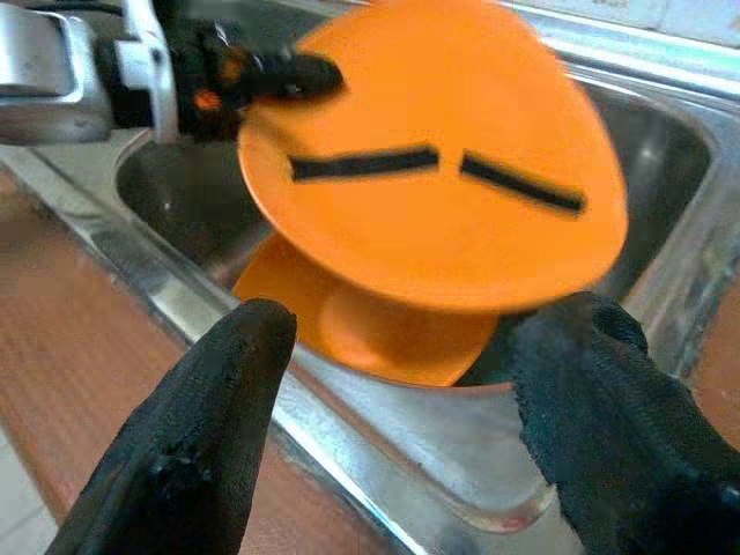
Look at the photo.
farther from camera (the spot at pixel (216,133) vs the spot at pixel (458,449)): the spot at pixel (216,133)
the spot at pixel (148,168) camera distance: 14.0 inches
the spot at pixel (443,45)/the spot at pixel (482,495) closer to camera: the spot at pixel (482,495)
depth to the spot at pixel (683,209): 10.9 inches
